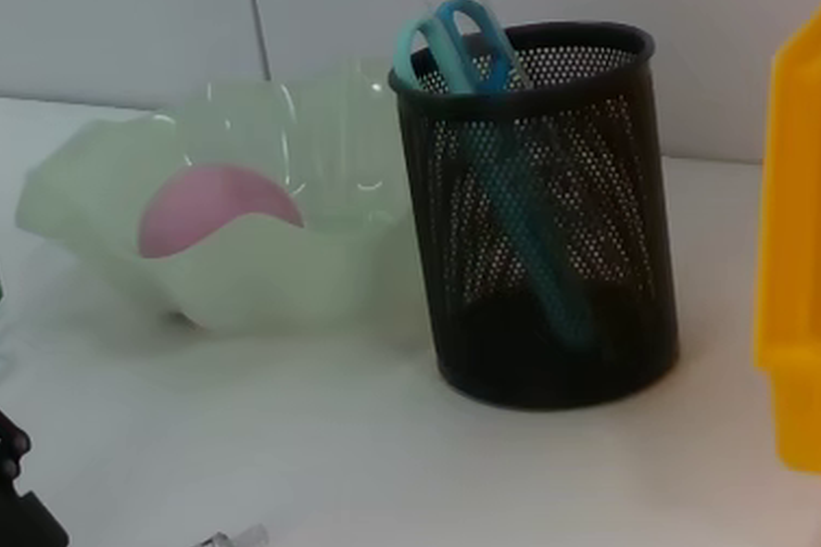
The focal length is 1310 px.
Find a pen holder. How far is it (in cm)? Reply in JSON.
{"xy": [531, 176], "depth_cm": 39.4}
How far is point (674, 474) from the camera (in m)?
0.376
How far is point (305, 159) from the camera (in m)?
0.635
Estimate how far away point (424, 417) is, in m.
0.427
